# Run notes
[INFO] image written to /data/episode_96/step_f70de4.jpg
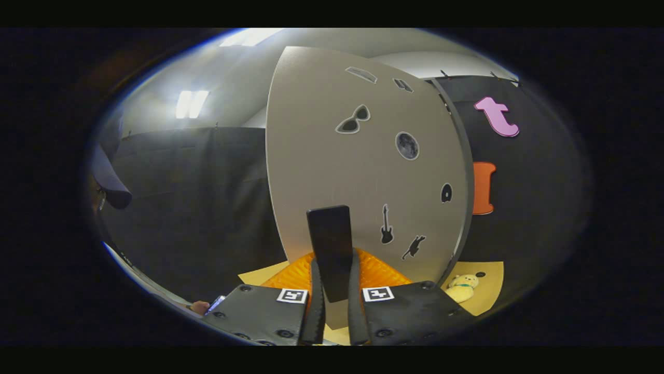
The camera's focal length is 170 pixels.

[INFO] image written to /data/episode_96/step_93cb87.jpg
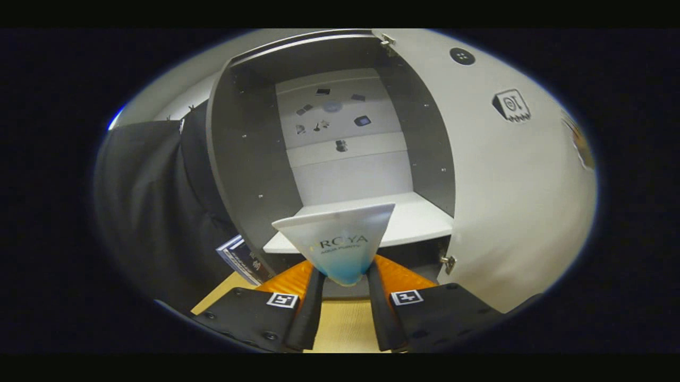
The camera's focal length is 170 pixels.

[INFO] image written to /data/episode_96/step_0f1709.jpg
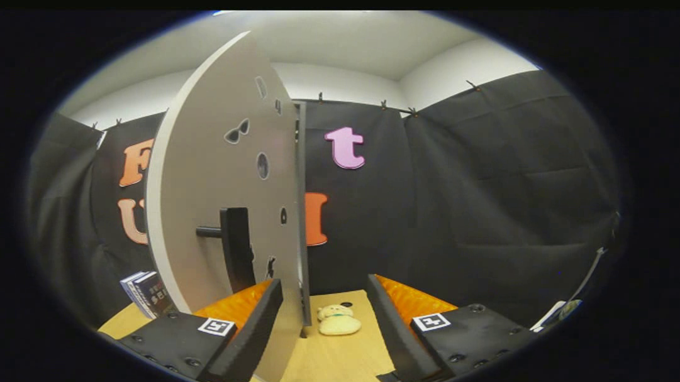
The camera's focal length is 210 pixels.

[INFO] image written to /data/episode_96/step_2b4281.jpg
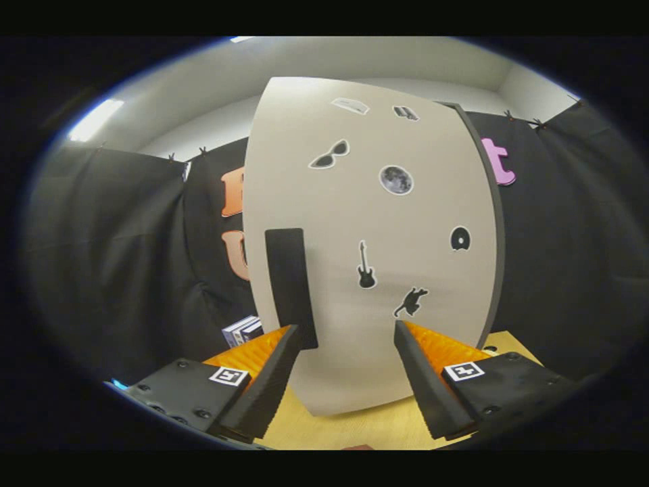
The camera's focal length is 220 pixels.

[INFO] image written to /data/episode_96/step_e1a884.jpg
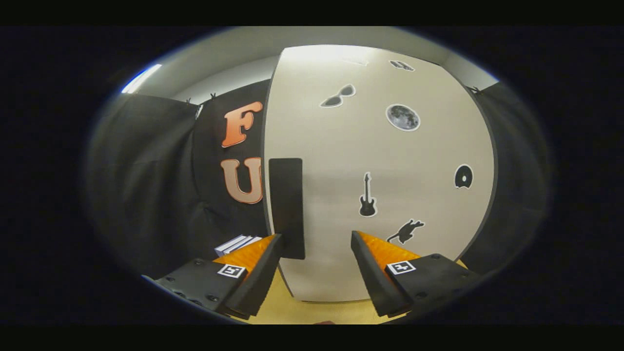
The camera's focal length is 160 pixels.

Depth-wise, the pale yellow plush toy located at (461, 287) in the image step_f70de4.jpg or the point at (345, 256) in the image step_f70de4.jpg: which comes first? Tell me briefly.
The point at (345, 256) in the image step_f70de4.jpg is the nearer one.
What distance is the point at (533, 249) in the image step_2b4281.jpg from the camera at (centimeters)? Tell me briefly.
55.2 cm or so.
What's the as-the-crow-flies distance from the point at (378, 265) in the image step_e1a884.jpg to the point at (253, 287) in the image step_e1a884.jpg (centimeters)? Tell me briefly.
roughly 7.8 cm
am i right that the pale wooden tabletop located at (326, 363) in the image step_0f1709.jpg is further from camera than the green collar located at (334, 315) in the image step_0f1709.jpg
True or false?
False
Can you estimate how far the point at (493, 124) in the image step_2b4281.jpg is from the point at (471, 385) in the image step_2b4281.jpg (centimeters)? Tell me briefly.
That's roughly 98.9 cm.
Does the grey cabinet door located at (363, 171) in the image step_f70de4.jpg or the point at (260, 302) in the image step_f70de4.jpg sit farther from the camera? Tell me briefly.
The farther one is the grey cabinet door located at (363, 171) in the image step_f70de4.jpg.
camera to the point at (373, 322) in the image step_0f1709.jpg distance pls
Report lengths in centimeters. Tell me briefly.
It's about 60.5 cm away.
